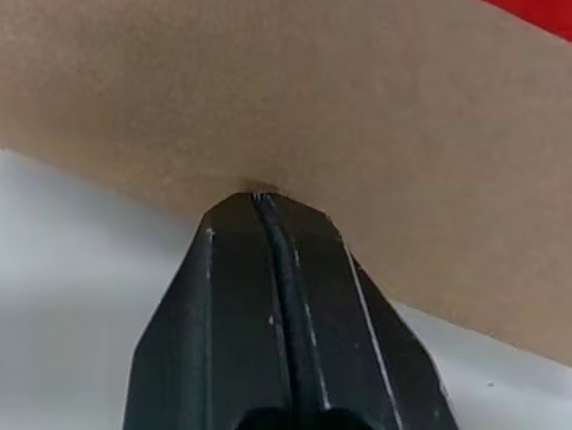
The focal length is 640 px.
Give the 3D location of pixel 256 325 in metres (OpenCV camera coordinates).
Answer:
(-0.003, 0.011, 0.063)

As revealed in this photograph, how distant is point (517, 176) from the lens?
88 mm

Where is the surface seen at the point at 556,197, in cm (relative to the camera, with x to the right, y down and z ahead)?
(3.6, -0.2, 8.9)

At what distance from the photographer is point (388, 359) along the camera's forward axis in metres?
0.07

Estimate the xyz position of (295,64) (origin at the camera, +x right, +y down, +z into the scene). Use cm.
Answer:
(0.1, -1.9, 8.1)

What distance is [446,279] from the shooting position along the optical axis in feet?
0.33

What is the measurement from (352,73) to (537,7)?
0.072ft

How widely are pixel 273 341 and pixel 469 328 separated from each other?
5.5 centimetres

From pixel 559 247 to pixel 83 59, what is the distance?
0.07 m

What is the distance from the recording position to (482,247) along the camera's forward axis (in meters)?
0.10

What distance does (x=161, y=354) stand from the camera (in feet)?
0.20

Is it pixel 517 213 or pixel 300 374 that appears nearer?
pixel 300 374

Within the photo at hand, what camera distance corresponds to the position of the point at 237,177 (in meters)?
0.09

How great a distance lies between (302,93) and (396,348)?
0.04m

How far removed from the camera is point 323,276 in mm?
71

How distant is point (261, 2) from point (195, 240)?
30mm

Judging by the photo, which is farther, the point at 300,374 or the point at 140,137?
the point at 140,137

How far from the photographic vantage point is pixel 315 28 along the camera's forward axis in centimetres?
7.8

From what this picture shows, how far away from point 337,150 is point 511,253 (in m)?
0.03

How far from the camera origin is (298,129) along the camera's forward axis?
0.09 metres

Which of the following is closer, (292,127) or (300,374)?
(300,374)
